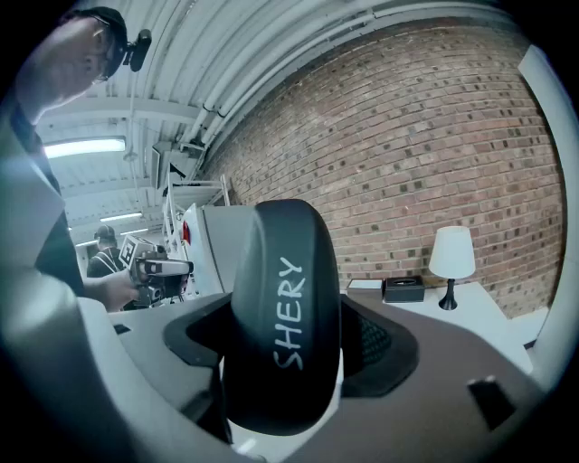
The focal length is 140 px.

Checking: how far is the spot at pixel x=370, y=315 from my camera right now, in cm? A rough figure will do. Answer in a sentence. Looking through the camera, the spot at pixel x=370, y=315 is about 6 cm away.
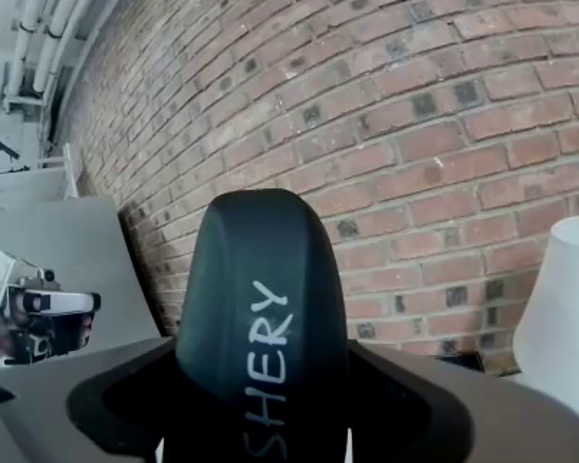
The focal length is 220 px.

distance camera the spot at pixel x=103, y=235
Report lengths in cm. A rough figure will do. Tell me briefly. The spot at pixel x=103, y=235 sits 65 cm from the camera.
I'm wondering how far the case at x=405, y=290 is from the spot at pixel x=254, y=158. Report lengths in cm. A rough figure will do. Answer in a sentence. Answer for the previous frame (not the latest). A straight line from the spot at pixel x=254, y=158 to the case at x=405, y=290 would be 155 cm long.
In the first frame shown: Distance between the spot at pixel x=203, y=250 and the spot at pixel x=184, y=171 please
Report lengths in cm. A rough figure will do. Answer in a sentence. The distance of the spot at pixel x=203, y=250 from the spot at pixel x=184, y=171 is about 207 cm.
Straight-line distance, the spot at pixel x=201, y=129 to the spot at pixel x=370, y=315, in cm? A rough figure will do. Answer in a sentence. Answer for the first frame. The distance from the spot at pixel x=201, y=129 to the spot at pixel x=370, y=315 is 218 cm.
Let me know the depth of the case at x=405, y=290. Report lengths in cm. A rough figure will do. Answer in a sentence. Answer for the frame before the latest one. Measured from the camera, the case at x=405, y=290 is 53 cm away.
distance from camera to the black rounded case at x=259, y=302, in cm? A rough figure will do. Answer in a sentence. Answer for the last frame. The black rounded case at x=259, y=302 lies at roughly 8 cm from the camera.
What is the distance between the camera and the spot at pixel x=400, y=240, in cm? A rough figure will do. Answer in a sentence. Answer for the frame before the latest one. From the lens, the spot at pixel x=400, y=240 is about 63 cm away.
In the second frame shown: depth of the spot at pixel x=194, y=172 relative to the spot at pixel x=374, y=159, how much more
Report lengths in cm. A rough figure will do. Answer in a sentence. Seen from the camera, the spot at pixel x=194, y=172 lies further off than the spot at pixel x=374, y=159 by about 19 cm.
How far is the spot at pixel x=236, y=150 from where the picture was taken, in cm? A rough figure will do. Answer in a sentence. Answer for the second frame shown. Looking through the camera, the spot at pixel x=236, y=150 is about 50 cm away.
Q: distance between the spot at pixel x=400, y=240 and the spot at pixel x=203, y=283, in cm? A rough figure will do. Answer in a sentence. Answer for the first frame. The segment joining the spot at pixel x=400, y=240 and the spot at pixel x=203, y=283 has a length of 130 cm.
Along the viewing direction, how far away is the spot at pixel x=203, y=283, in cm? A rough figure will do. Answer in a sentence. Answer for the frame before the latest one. From where the picture was taken, the spot at pixel x=203, y=283 is about 85 cm away.
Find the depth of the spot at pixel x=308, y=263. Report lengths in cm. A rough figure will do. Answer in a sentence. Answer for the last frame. From where the picture was taken, the spot at pixel x=308, y=263 is about 9 cm away.
